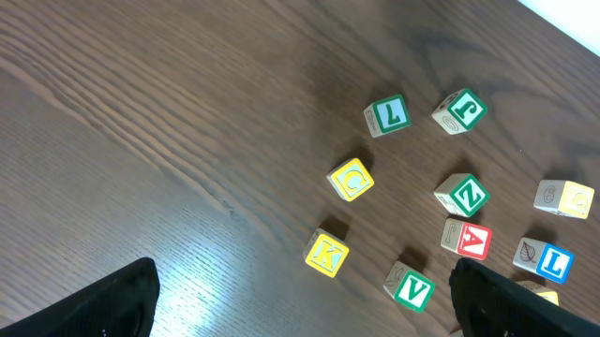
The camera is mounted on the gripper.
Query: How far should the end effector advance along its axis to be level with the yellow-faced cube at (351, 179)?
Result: 172 millimeters
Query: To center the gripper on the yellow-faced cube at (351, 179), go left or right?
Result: right
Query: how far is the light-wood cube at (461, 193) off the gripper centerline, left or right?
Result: right: 148 millimeters
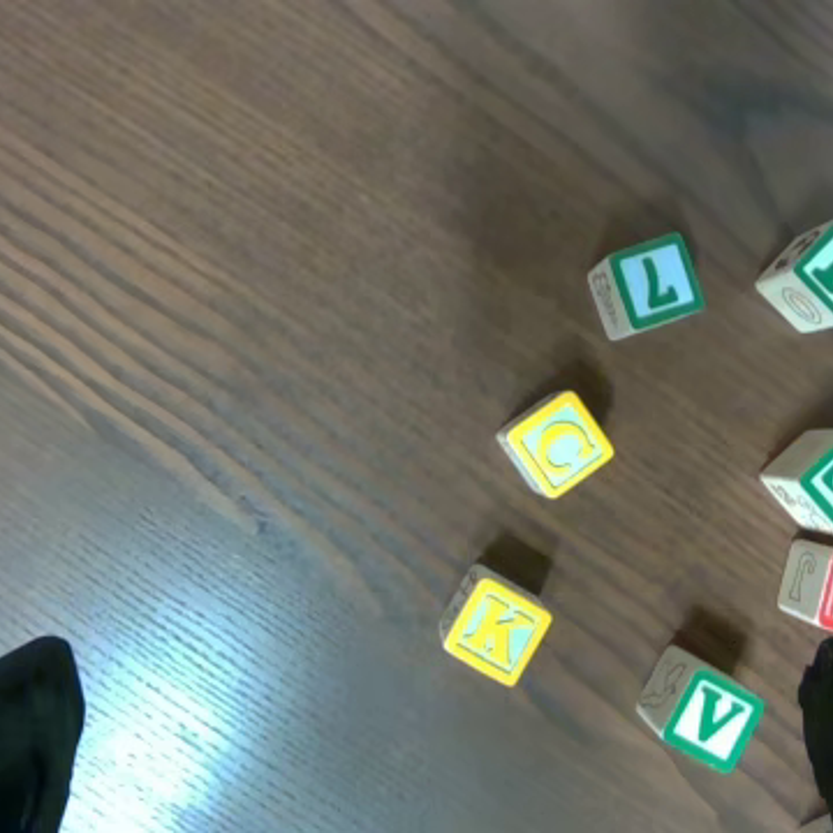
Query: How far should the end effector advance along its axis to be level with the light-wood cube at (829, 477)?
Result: 172 millimeters
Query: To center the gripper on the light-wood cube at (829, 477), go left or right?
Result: right
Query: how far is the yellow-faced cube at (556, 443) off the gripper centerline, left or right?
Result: right: 44 millimeters
